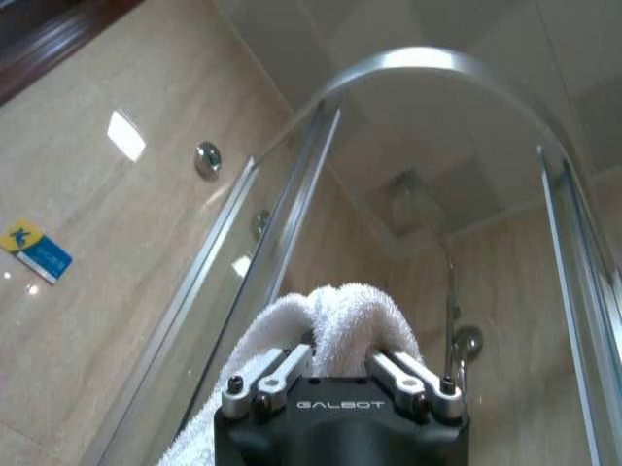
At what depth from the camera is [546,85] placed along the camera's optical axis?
1.035 metres

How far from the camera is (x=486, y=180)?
1254 millimetres

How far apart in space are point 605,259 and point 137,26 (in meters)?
1.511

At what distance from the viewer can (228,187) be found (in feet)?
3.674

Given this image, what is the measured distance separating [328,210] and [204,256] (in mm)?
685

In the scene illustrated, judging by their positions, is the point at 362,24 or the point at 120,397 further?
the point at 362,24

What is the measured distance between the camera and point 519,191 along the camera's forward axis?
1.249 meters

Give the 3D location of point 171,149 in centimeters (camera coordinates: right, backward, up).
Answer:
(-44.8, -100.4, 21.6)

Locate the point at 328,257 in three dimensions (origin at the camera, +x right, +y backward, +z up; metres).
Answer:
(0.069, -1.410, -0.061)

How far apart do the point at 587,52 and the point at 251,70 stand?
3.792ft

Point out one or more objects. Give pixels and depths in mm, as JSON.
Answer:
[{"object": "bunched towel", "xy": [339, 315], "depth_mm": 182}]

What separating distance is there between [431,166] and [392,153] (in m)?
0.168

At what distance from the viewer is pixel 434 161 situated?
128.9 centimetres

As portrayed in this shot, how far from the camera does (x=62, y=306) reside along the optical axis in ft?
2.411

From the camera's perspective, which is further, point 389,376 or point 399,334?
point 399,334

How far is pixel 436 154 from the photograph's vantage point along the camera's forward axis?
1271 mm

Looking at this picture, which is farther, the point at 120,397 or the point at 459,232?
the point at 459,232

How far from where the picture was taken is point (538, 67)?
1.015 metres
